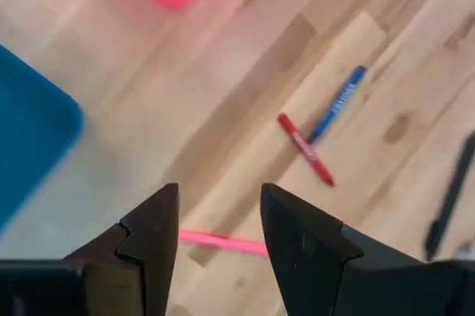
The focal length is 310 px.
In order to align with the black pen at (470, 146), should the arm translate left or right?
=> Right.
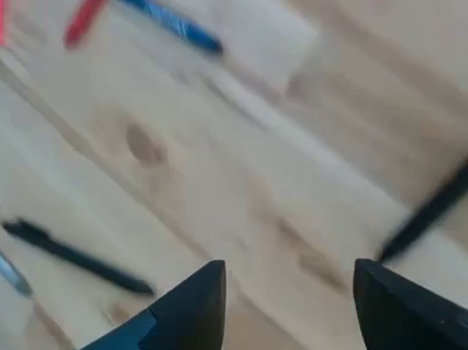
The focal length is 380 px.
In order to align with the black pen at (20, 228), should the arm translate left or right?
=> Left.
